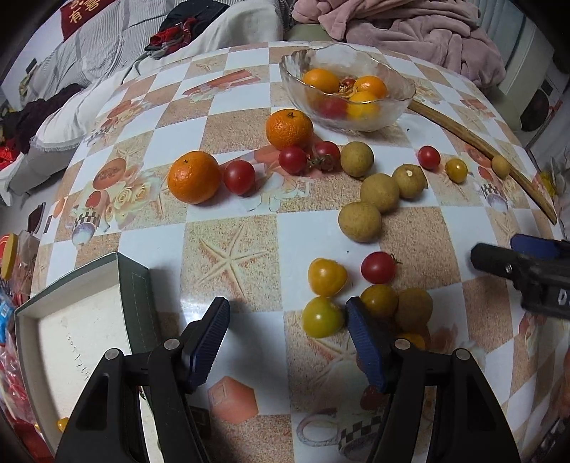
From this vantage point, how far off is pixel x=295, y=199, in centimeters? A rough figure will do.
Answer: 15 centimeters
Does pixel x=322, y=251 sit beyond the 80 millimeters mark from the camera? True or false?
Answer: true
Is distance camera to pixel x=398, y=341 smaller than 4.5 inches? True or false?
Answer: true
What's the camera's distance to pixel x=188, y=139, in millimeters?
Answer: 180 millimeters
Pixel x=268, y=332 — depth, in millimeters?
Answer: 118 millimeters
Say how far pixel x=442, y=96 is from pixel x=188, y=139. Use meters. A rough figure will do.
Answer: 0.36 meters
